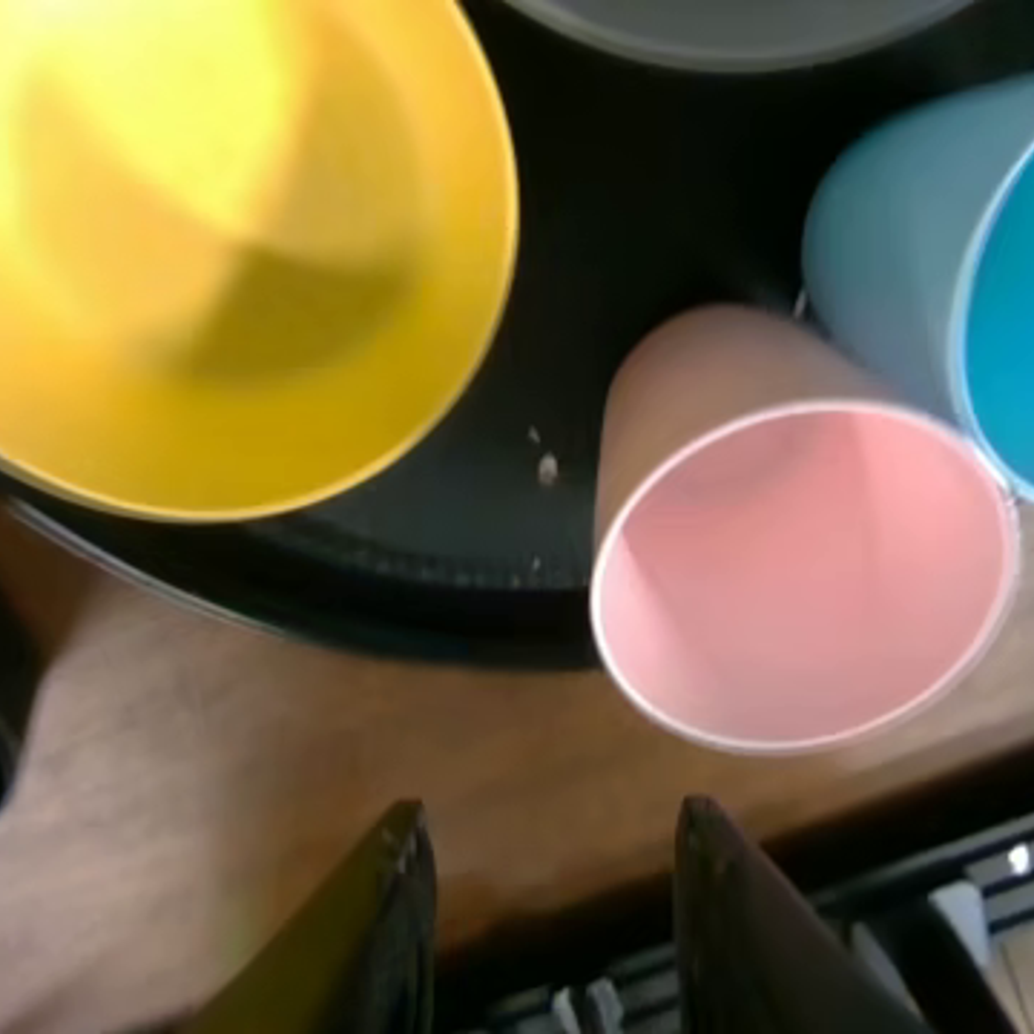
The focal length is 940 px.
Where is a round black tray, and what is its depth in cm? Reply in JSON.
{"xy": [670, 159], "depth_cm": 21.5}
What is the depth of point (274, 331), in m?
0.216
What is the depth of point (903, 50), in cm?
21.1
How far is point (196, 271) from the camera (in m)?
0.209
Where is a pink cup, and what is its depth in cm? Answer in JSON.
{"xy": [805, 573], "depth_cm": 20.8}
